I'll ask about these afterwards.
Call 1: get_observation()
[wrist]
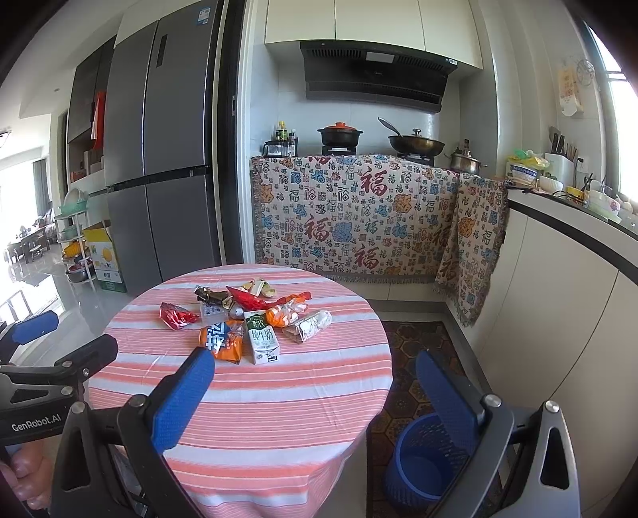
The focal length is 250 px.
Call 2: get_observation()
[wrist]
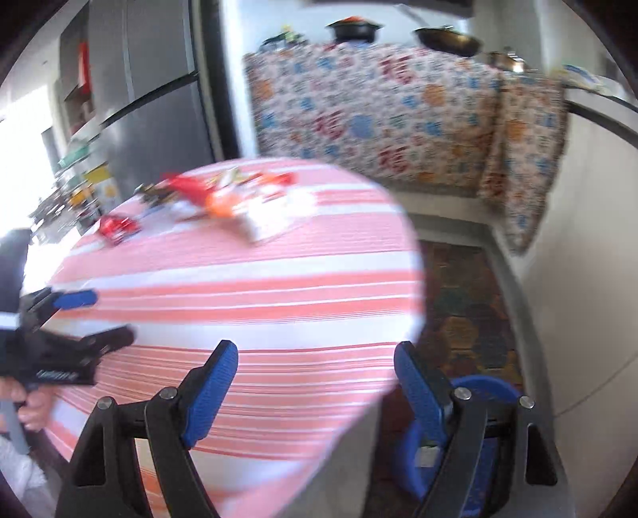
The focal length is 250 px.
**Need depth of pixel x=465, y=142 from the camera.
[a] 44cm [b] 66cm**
b

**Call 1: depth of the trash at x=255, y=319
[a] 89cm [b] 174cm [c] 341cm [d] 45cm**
d

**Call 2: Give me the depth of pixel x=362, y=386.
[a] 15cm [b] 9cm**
a

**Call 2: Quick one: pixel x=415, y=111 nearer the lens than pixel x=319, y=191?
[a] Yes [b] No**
b

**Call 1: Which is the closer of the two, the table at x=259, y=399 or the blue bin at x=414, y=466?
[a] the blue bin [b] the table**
b

